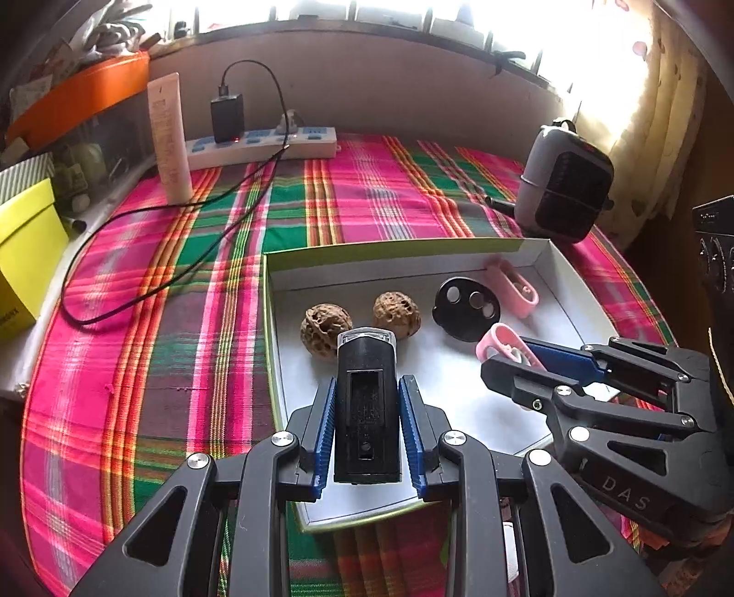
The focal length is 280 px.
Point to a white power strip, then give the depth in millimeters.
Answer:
(262, 147), 303 millimeters

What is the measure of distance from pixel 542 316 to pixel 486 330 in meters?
0.07

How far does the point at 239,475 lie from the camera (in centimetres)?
6.5

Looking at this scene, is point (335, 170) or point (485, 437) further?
point (335, 170)

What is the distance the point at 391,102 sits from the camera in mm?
421

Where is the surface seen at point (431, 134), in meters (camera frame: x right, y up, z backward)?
(0.131, 0.358, -0.479)

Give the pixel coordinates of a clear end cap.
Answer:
(367, 332)

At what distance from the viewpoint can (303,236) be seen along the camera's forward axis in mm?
223

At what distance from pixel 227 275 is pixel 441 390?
0.548ft

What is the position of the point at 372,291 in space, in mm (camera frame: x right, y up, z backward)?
(4, 14, -194)

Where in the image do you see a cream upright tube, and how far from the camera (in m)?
[169, 138], 0.188 m

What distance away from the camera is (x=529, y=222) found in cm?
26.9

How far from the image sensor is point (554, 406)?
92mm

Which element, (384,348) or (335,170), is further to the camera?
(335,170)

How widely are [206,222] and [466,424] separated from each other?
0.27m

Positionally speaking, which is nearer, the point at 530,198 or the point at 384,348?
the point at 384,348

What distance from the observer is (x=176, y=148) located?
200 mm

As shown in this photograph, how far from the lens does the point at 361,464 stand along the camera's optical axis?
94 millimetres

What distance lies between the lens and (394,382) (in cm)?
11.4

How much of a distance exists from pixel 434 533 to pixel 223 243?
9.91 inches
